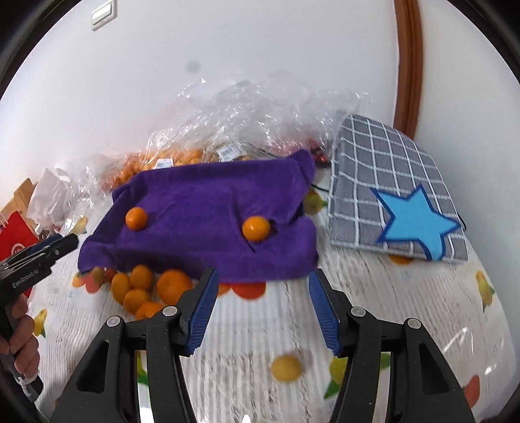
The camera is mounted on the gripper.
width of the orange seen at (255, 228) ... 0.035 m
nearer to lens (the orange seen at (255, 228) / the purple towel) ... The orange
